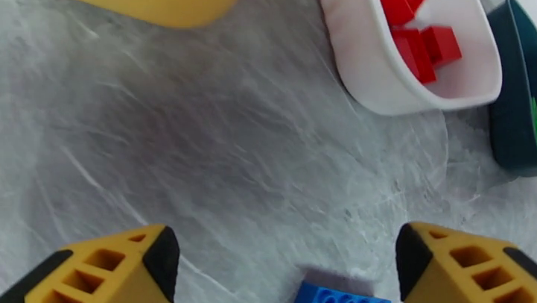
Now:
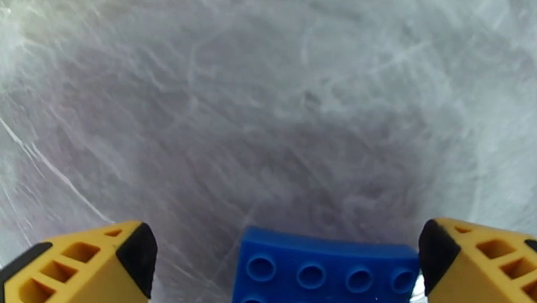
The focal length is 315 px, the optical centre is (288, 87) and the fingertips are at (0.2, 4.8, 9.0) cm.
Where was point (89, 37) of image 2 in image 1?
[206, 124]
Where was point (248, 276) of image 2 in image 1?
out of view
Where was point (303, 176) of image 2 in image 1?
[335, 255]
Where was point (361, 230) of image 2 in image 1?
[355, 286]
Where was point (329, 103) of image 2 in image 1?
[355, 217]
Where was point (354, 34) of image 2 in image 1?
[372, 181]
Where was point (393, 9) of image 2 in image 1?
[392, 169]
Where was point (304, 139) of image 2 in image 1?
[340, 235]
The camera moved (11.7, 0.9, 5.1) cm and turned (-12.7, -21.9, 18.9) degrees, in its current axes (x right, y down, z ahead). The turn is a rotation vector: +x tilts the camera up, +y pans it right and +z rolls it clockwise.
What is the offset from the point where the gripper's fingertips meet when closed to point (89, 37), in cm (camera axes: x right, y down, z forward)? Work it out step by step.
In image 1: (206, 124)
Lens distortion: too large to triangulate
Depth by eye: about 12.3 cm
Right of the camera: about -9.4 cm
Down from the camera: about -2.3 cm
From the fingertips = (right, down, depth) - fingertips = (-9.4, -2.3, 12.3) - (0.2, 4.8, 9.0) = (-9.6, -7.1, 3.3) cm
Is that point where the fingertips would close? no
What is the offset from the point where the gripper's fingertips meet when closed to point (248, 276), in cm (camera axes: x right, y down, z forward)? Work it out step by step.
In image 1: out of view, so can't triangulate
Depth by eye: about 8.6 cm
Right of the camera: about -1.3 cm
Down from the camera: about 6.1 cm
From the fingertips = (right, down, depth) - fingertips = (-1.3, 6.1, 8.6) - (0.2, 4.8, 9.0) = (-1.5, 1.3, -0.4) cm
Is that point where the fingertips would close? yes
